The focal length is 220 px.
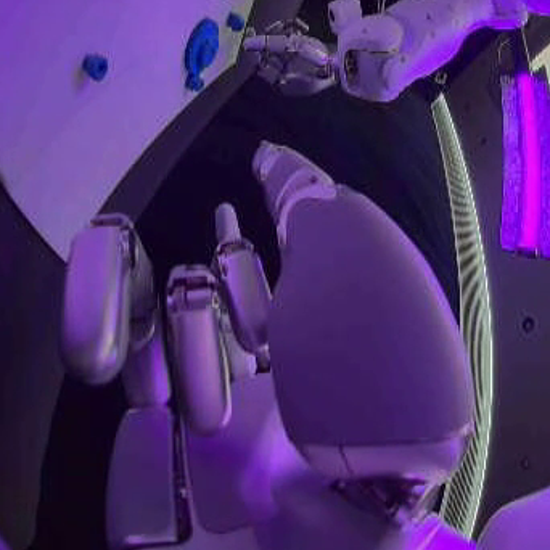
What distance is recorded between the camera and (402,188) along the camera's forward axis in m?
1.28

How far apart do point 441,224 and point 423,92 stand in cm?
199.6

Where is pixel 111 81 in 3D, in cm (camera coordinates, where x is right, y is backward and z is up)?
(-13.7, -11.8, 12.0)

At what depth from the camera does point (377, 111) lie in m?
1.41

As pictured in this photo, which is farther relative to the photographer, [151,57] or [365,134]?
[365,134]

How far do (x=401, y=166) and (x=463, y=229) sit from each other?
0.74 metres

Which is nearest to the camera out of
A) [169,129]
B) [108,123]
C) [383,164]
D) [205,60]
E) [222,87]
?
[108,123]

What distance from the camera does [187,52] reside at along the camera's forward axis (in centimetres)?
18.6

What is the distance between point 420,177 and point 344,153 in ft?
2.83

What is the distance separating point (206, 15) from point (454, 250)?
201.1 cm

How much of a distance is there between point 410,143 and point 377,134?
0.52 m

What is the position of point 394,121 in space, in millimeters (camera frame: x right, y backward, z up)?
(1044, -1511, 1058)

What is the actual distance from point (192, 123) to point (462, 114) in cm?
306.7

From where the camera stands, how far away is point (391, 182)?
1.24 metres

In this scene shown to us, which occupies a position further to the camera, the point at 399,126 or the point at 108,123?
the point at 399,126

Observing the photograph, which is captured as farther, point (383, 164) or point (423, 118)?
point (423, 118)

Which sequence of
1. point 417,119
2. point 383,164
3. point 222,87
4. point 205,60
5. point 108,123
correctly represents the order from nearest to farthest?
point 108,123 → point 205,60 → point 222,87 → point 383,164 → point 417,119

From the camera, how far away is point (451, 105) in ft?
6.22

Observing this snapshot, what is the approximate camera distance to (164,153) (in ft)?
0.99

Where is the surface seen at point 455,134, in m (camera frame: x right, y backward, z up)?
(2.084, -1.724, 1.248)

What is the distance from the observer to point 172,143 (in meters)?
0.31

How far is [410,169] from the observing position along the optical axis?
1.40 metres

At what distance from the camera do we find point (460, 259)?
52.20 inches
